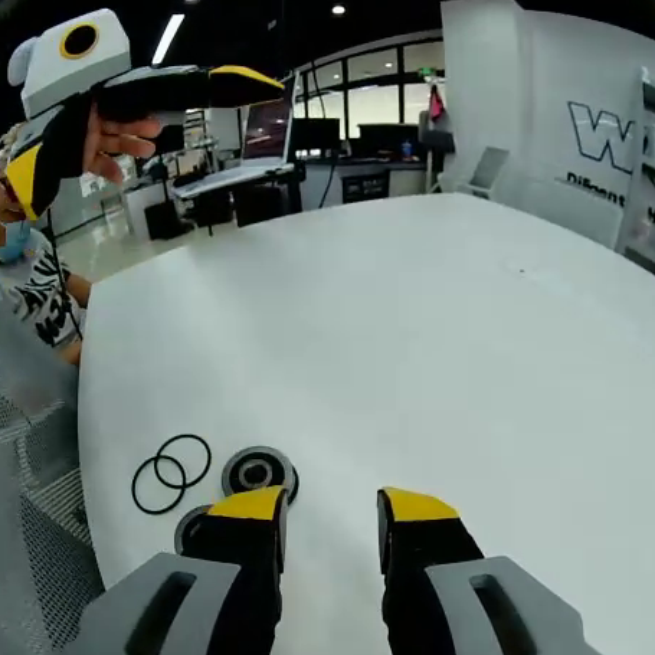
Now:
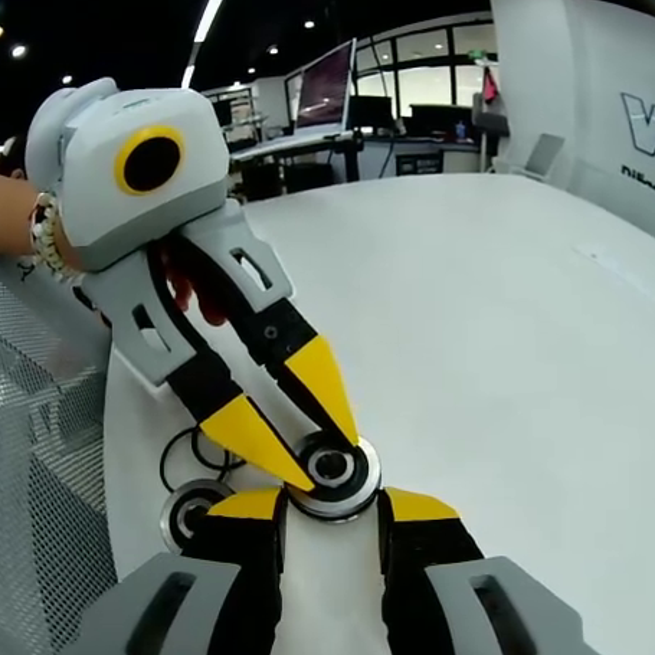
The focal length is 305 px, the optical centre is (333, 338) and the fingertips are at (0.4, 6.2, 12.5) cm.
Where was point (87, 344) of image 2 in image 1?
[54, 381]
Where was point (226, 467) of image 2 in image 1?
[185, 487]
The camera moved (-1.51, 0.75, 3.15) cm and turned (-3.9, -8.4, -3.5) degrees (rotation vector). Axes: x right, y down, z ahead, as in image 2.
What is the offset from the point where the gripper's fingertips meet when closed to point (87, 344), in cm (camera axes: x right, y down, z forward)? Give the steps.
In image 1: (54, 381)
Lens distortion: too large to triangulate
Estimated depth ≈ 21.8 cm
Right of the camera ≈ -23.2 cm
Down from the camera ≈ 0.6 cm
Offset = (right, down, depth) - fingertips = (-23.2, 0.6, 21.8) - (0.4, 6.2, 12.5) = (-23.6, -5.6, 9.3) cm
If I closed now, would that point be between the fingertips? no
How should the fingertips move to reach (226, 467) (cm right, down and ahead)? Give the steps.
In image 1: (185, 487)
Lens distortion: too large to triangulate
Estimated depth ≈ 13.9 cm
Right of the camera ≈ -5.4 cm
Down from the camera ≈ 6.6 cm
Offset = (right, down, depth) - fingertips = (-5.4, 6.6, 13.9) - (0.4, 6.2, 12.5) = (-5.8, 0.4, 1.4) cm
If I closed now, would that point be between the fingertips? no
